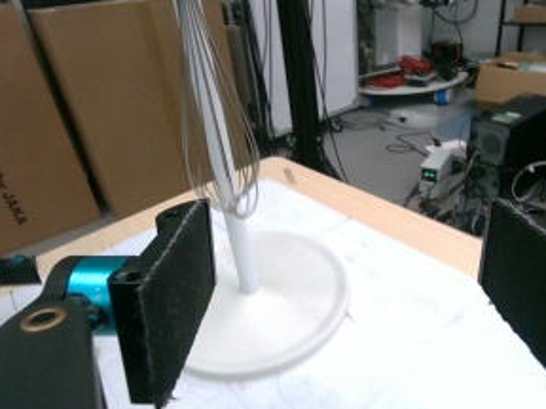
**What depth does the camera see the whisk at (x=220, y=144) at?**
Its depth is about 34.8 cm.

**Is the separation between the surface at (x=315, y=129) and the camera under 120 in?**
yes

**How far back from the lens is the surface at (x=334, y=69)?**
Roughly 250.4 cm from the viewpoint.

